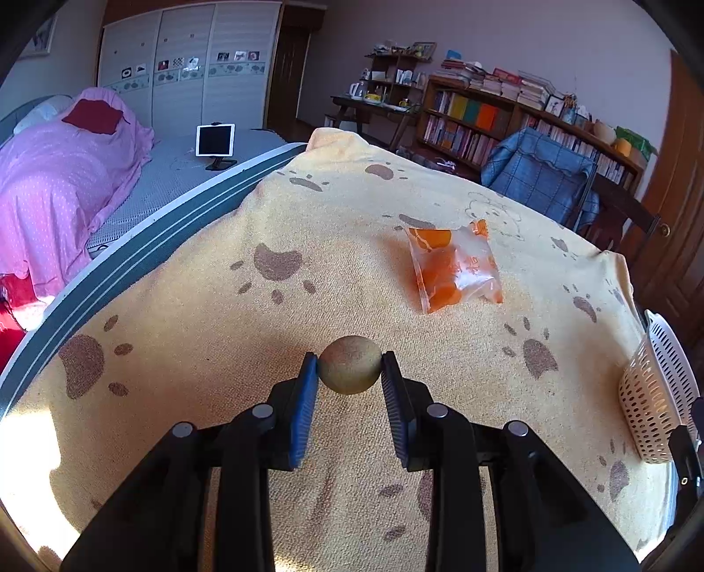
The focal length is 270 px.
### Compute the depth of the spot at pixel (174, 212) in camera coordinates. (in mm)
Approximately 257 millimeters.

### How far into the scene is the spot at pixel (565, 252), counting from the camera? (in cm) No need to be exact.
Approximately 35 centimeters.

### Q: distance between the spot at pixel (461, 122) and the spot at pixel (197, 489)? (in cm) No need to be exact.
Approximately 209 centimeters.

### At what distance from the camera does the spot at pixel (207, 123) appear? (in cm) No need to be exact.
Approximately 261 centimeters.

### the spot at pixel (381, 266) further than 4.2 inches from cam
Yes.

